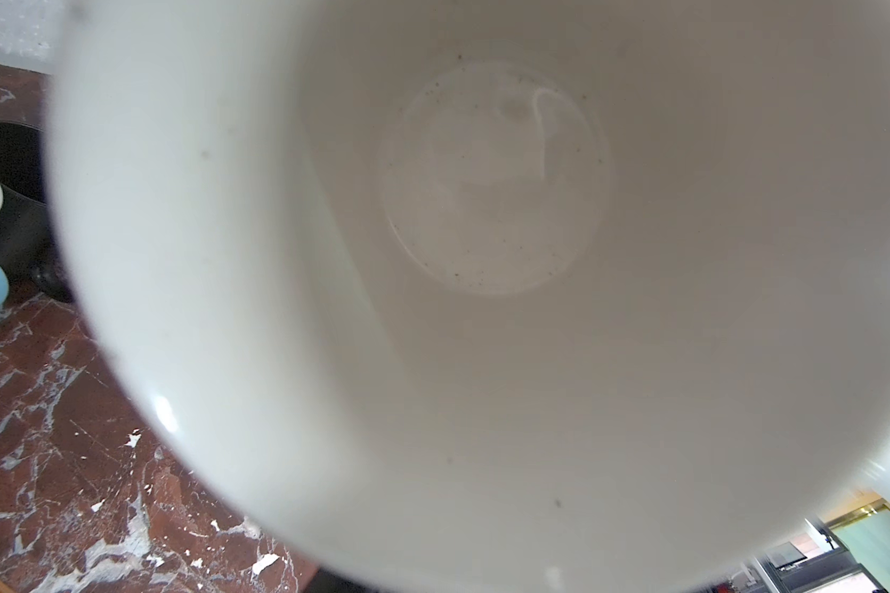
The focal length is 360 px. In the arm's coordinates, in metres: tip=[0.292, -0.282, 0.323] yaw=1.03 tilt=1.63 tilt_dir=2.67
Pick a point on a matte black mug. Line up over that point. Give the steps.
Matte black mug: at (30, 248)
Going straight down, the gripper lands: below the image
Gap right in the image ≈ -0.206 m
Gap up in the image ≈ 0.202 m
Image right, in the arm's axes = (cos(yaw), sin(yaw)) = (cos(1.03), sin(1.03)) = (0.515, 0.857)
Image up, in the arm's axes = (-sin(yaw), cos(yaw)) = (-0.857, 0.515)
Move = gap right × image right + gap up × image up = -0.206 × (0.515, 0.857) + 0.202 × (-0.857, 0.515) = (-0.279, -0.073) m
Target = tip + move = (0.292, -0.282) + (-0.279, -0.073) = (0.013, -0.355) m
Distance to move = √((-0.279)² + (-0.073)²) = 0.288 m
Lined up before the move (within 0.02 m)? 0.288 ≥ 0.02, so no
